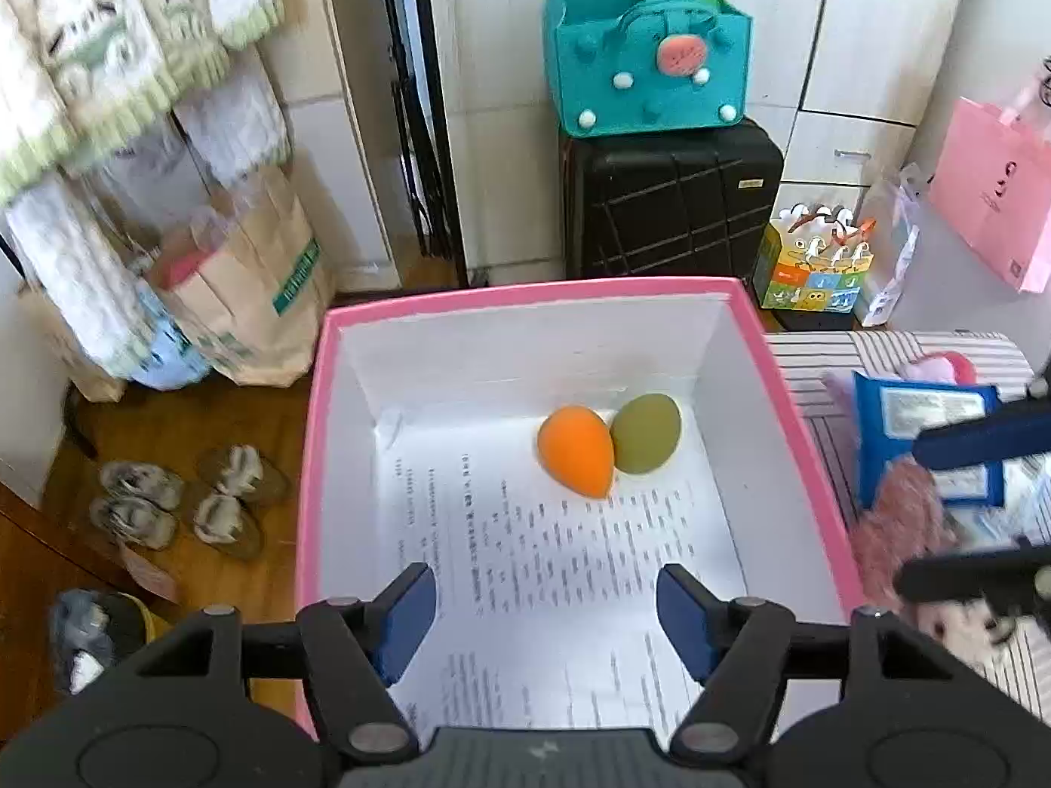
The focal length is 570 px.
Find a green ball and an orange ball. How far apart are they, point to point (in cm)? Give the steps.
Green ball: at (643, 430), depth ≈ 30.4 cm
Orange ball: at (573, 439), depth ≈ 29.9 cm
Difference in the image plane ≈ 3.9 cm
Depth difference = 30.4 - 29.9 = 0.5 cm
Distance = sqrt(difference in the image plane^2 + depth difference^2) = sqrt(3.9^2 + 0.5^2) = 3.9 cm
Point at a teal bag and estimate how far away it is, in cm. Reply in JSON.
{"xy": [640, 62], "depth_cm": 64.6}
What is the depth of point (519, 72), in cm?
80.0
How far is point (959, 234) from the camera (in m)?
0.81
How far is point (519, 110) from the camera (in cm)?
86.3
